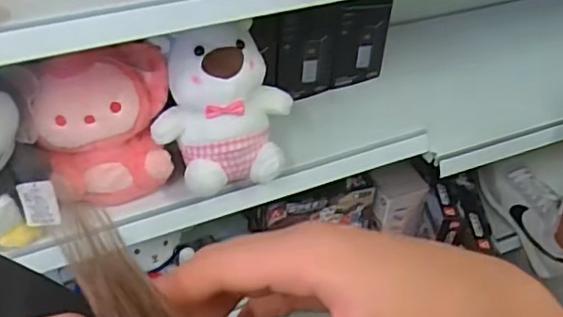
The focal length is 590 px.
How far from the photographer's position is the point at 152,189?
0.83 m

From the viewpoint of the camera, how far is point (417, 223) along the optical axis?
1.26m

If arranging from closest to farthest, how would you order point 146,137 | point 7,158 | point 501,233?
point 7,158, point 146,137, point 501,233

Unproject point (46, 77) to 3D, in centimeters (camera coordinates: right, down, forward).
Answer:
(-28.7, -9.9, 72.8)

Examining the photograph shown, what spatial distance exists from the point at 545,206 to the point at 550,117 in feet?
0.82

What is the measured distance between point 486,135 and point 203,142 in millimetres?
635

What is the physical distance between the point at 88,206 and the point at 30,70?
0.644 feet

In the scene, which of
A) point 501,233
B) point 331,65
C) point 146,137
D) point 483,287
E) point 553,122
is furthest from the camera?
point 501,233

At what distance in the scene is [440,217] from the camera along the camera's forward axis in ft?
3.86

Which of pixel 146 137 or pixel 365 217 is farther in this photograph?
pixel 365 217

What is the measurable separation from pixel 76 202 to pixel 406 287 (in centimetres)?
64.9

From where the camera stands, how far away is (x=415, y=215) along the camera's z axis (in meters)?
1.25

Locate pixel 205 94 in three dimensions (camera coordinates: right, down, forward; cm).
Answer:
(-9.6, -8.0, 74.9)

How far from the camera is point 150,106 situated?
30.81 inches

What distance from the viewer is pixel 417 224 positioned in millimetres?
1258

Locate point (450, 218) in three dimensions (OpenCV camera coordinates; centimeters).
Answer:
(33.1, 11.8, 116.7)

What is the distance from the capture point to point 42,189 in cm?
72.8

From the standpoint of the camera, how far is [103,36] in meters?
0.66

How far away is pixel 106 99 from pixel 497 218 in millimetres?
1029

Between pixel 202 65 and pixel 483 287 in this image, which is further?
pixel 202 65

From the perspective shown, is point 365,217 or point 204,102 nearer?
point 204,102

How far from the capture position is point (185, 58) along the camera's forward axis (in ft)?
2.45

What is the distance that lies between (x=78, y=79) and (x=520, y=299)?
622mm
